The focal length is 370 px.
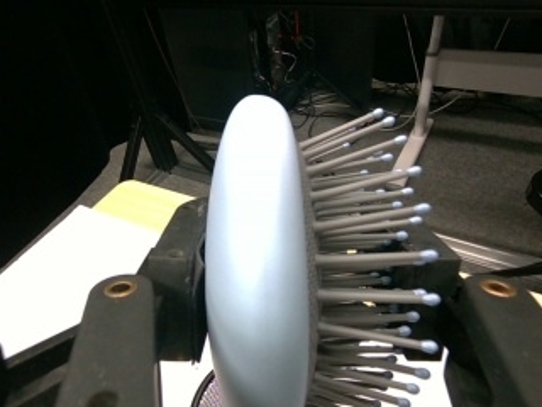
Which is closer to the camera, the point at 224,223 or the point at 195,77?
the point at 224,223

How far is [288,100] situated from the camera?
1.833 metres

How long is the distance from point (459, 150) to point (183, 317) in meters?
1.719

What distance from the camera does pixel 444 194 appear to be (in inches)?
55.21

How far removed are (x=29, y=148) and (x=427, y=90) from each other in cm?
143.2

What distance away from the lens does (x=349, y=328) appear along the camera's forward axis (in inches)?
3.17

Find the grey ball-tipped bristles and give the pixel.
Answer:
[371,255]

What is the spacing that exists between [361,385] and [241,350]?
0.034m

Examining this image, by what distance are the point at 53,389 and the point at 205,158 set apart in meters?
1.554

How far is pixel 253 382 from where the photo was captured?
0.065 meters

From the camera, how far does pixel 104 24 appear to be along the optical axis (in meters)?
1.230

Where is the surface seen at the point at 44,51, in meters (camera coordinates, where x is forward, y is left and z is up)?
(1.096, 0.695, 0.466)

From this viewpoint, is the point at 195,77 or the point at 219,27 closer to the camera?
the point at 219,27

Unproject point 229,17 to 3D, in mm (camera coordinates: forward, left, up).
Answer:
(1368, 156, 695)

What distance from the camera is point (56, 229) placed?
54.0cm

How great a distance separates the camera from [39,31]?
106.6 cm

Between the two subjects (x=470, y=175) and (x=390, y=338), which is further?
(x=470, y=175)

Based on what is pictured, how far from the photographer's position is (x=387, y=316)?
8.2cm
